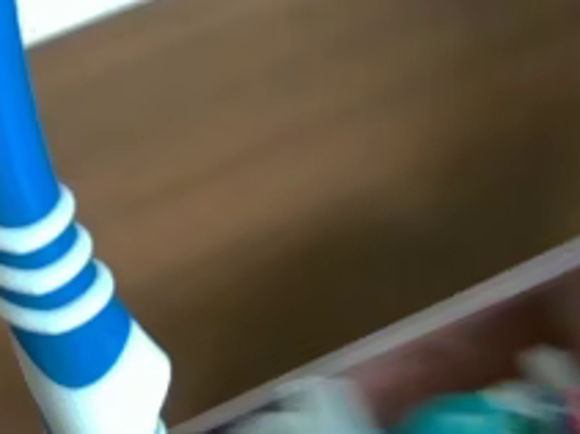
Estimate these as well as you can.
Prompt: Please compare the spot at pixel 493,75 and the spot at pixel 493,429 and say which is nearer to the camera.
Response: spot at pixel 493,429

Prompt: How far off is the spot at pixel 138,366 from whoever took this picture in millimetres? A rough figure will do. Number only.
Response: 79

Prompt: Please determine how far apart the spot at pixel 427,113 and the spot at pixel 493,75 are. [millimetres] A rough figure will do. Number only.
Response: 44

